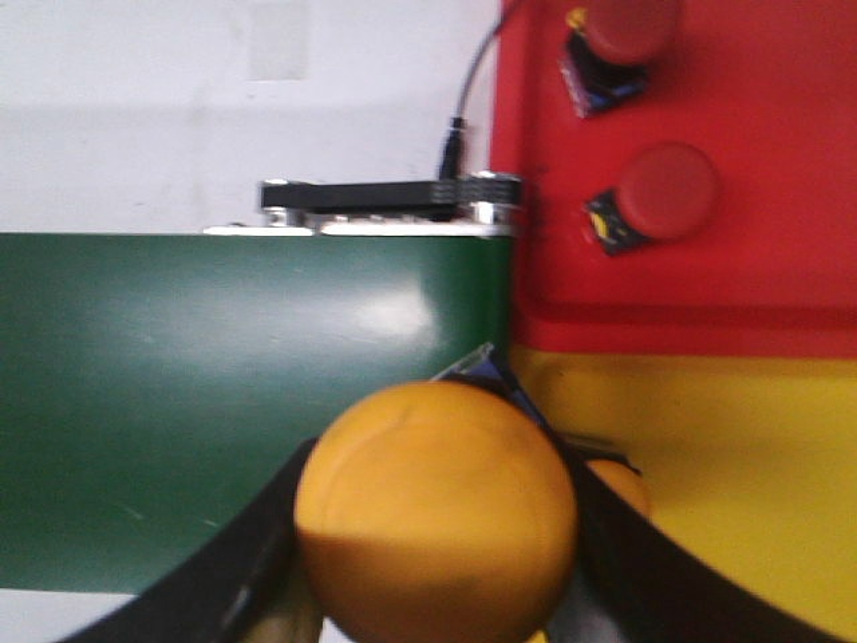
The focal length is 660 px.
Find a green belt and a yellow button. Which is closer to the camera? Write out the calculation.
Green belt: at (202, 389), depth ≈ 27.2 cm
Yellow button: at (435, 523), depth ≈ 8.2 cm
Compare the depths: 8.2 < 27.2
Closer to the camera: yellow button
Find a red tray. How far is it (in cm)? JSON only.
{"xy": [763, 287], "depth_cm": 32.0}
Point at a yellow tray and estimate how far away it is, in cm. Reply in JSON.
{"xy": [735, 470], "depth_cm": 32.3}
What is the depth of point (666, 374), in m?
0.323
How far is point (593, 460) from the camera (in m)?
0.261
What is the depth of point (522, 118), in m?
0.307
